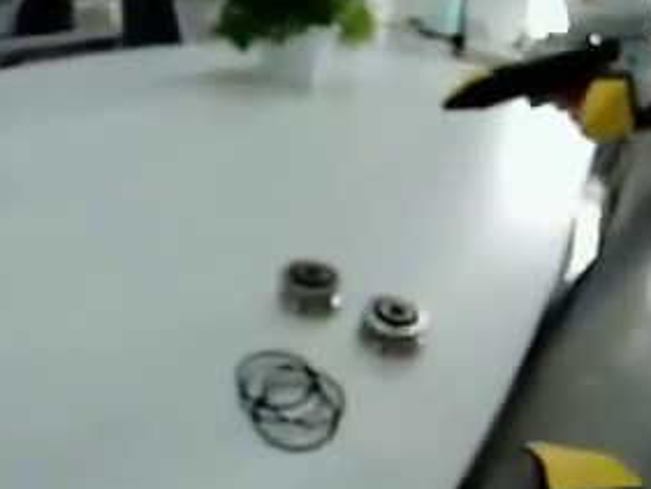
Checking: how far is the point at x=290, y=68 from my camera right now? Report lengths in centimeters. Estimated at 94.4 cm.
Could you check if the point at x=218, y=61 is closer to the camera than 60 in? yes
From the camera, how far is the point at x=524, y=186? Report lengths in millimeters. Roughly 620 mm from the viewpoint.
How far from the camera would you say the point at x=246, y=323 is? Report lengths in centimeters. Looks like 30.3 cm.
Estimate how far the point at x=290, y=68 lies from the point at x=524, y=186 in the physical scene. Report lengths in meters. Somewhere around 0.540 m.
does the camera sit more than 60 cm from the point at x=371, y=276 no
